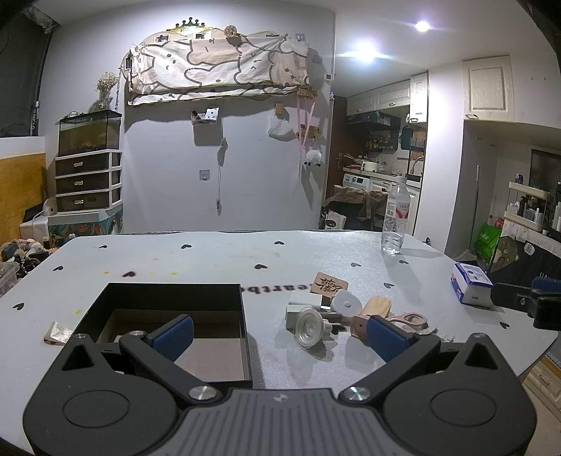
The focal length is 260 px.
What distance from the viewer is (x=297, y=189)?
142.5cm

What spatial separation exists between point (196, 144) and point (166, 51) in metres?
0.580

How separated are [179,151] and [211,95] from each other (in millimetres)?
332

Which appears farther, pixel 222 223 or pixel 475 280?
pixel 222 223

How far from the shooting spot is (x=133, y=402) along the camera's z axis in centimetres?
4.9

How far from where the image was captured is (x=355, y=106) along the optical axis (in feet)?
9.797

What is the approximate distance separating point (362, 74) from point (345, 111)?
1131 mm

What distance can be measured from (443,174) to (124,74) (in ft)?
7.338

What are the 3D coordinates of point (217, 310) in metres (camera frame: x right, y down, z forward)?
(-0.091, 0.079, 0.365)

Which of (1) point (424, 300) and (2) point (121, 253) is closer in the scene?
(1) point (424, 300)

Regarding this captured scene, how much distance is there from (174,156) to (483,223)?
91.29 inches

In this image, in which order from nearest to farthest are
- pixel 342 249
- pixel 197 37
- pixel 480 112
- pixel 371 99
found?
1. pixel 342 249
2. pixel 197 37
3. pixel 480 112
4. pixel 371 99

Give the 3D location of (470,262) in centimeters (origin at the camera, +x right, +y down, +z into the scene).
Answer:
(142.7, 5.2, 158.4)

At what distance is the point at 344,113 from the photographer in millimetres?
3253

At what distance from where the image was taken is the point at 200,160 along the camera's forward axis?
1263 mm

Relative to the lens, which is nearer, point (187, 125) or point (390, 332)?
point (390, 332)

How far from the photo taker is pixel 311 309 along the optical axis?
1.139 feet

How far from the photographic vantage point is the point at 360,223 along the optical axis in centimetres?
144.9

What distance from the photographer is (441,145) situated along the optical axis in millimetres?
1654

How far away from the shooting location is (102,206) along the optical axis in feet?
3.326

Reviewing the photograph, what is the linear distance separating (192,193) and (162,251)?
0.782 metres

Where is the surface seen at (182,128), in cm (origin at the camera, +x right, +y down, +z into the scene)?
(-50.2, -65.9, 117.1)

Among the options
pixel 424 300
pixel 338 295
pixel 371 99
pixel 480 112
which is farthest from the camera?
pixel 371 99
